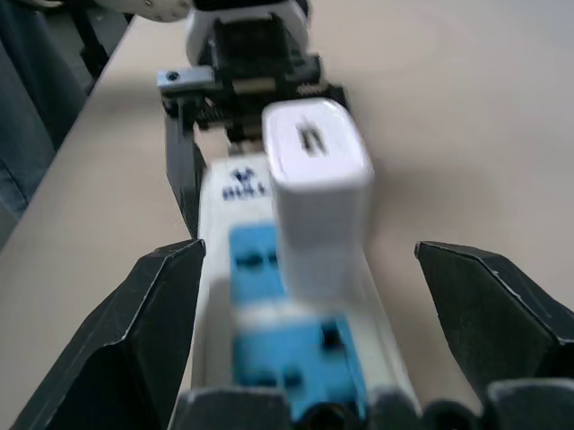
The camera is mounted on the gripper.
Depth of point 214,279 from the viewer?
about 0.111 m
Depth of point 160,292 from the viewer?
about 0.068 m
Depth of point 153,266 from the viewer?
about 0.073 m
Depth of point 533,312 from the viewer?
about 0.063 m
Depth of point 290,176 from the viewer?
about 0.083 m
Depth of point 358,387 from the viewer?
about 0.088 m
